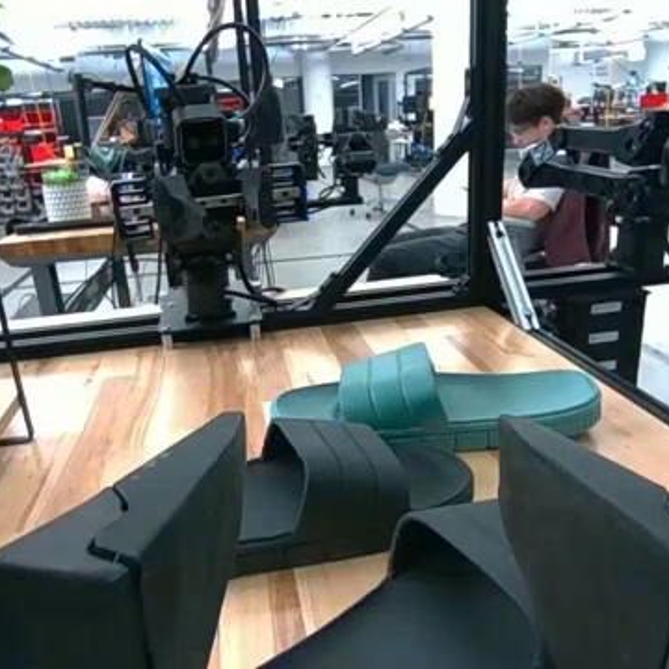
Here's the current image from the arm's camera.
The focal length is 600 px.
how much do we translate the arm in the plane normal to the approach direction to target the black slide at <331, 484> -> 7 millimeters left, 148 millimeters down
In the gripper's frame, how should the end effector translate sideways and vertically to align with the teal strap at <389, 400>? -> 38 millimeters right, 145 millimeters down
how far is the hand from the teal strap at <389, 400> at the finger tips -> 355 millimeters
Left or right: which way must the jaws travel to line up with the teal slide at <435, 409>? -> Right
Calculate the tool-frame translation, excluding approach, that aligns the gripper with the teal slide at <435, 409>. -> 72 millimeters right, 150 millimeters down
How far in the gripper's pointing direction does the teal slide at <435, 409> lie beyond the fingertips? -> 316 millimeters
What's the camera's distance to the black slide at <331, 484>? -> 360 millimeters
